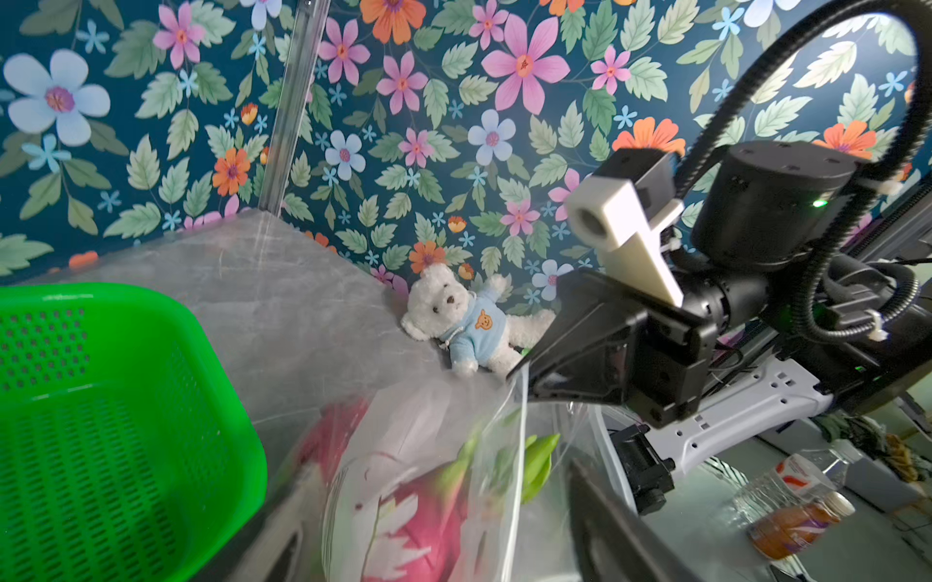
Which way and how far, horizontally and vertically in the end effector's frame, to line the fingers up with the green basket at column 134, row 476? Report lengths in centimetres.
Left: 28.0 cm, down: 17.7 cm.

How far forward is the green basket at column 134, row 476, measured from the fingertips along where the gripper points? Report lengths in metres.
0.125 m.

